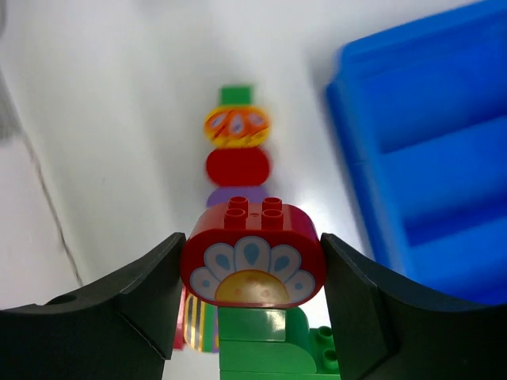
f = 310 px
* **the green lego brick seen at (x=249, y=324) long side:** 0.030 m
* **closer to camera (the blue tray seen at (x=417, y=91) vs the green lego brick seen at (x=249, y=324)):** the green lego brick
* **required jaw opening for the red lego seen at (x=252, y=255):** 0.057 m
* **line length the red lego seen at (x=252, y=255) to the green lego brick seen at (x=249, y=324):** 0.038 m
